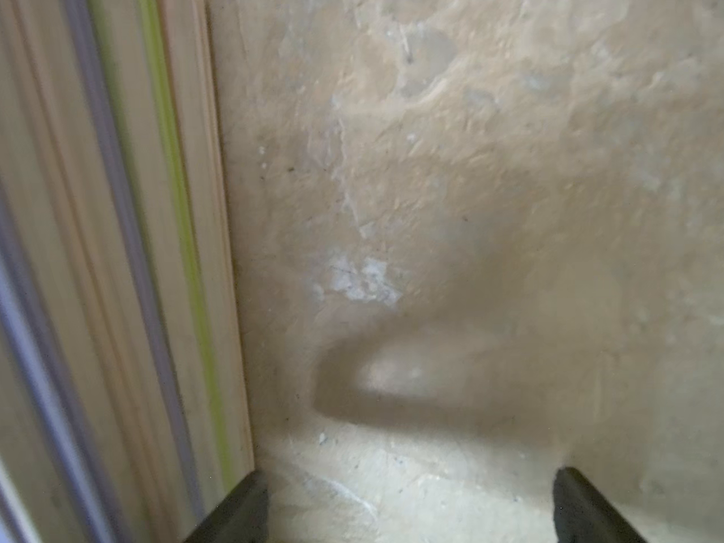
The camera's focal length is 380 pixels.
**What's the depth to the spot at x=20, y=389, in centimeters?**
6.9 cm

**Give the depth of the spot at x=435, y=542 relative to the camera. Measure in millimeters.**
113 mm

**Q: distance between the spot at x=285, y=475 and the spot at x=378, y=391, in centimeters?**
4.7 cm

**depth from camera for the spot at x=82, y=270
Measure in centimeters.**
7.9 cm

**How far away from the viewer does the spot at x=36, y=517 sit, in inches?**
2.8 in

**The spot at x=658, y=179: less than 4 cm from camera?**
no

